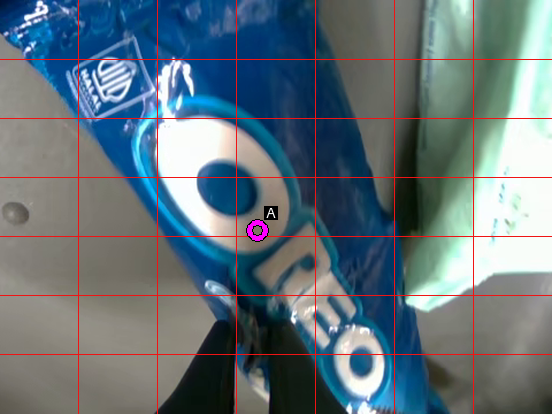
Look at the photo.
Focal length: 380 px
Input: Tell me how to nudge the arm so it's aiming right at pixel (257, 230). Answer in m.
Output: Move 0.003m to the right and 0.035m up to align with pixel (257, 230).
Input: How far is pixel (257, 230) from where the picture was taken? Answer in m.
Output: Its depth is about 0.076m.
